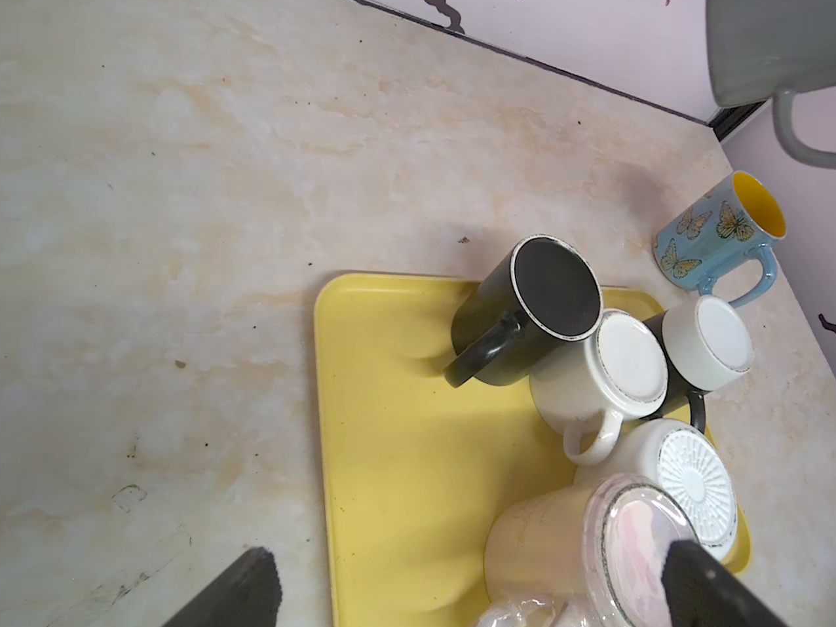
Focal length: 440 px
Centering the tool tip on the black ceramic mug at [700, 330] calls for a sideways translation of 19.0 centimeters to the right.
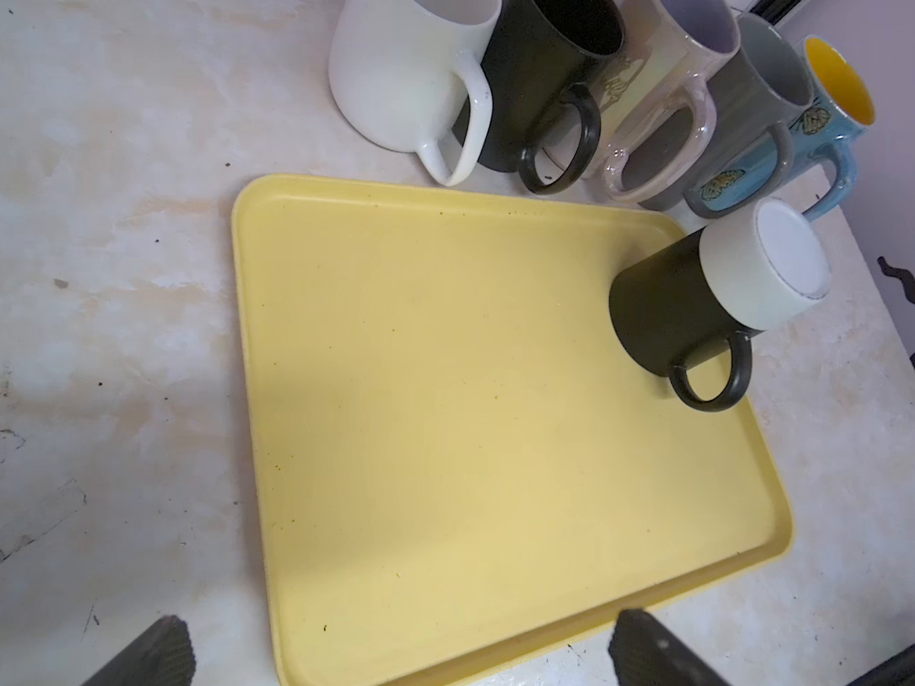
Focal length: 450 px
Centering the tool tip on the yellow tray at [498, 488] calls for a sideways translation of 6.1 centimeters to the right.
